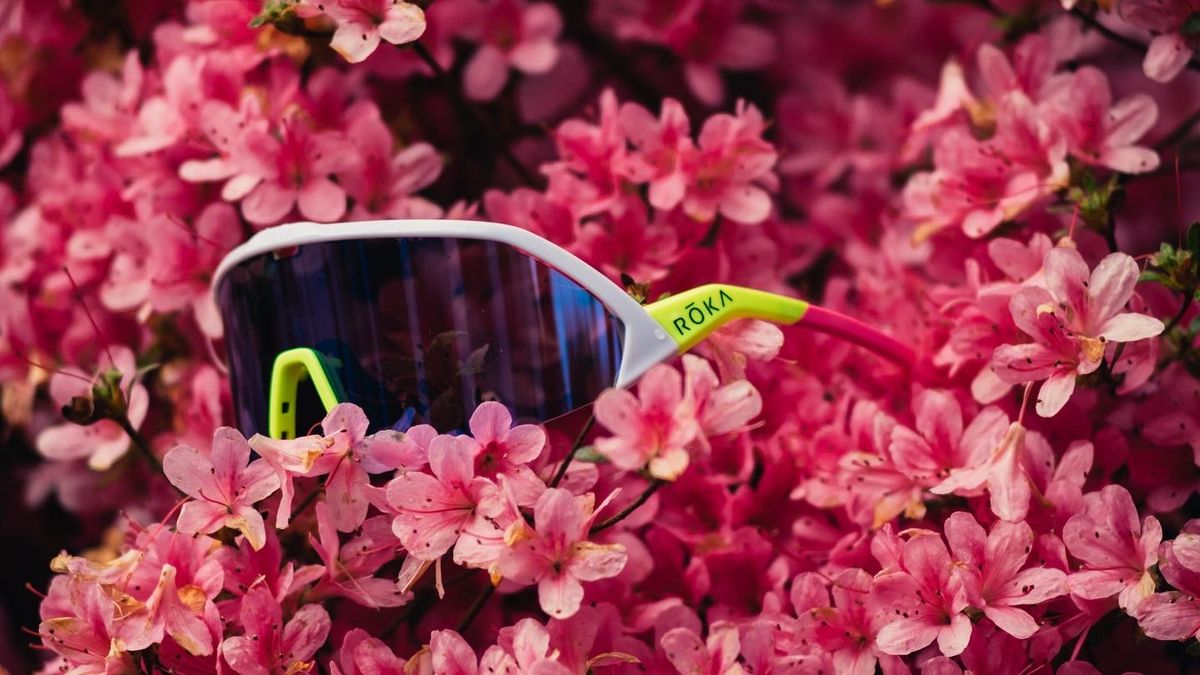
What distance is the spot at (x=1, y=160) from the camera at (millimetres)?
639 mm
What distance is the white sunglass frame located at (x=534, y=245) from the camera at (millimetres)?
502 mm
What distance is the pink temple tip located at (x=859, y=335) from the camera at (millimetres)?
532 mm
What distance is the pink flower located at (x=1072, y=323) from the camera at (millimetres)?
493 mm
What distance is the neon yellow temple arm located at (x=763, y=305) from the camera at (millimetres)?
513 mm
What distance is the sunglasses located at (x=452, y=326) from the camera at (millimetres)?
508 mm
